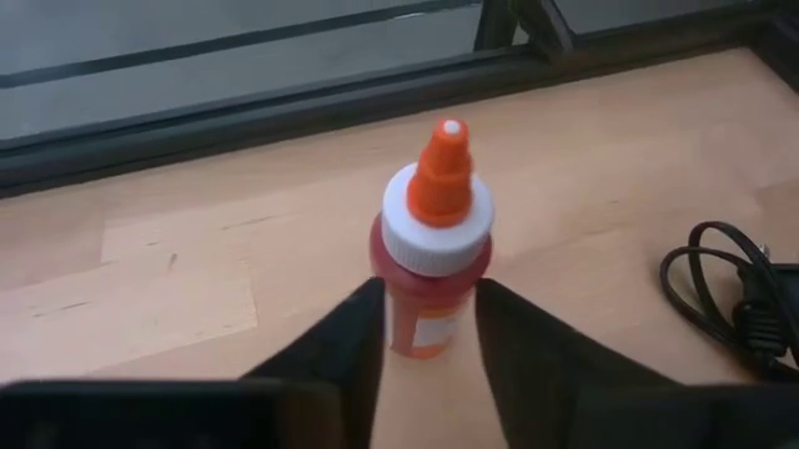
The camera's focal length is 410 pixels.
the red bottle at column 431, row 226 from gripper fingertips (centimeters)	2.5
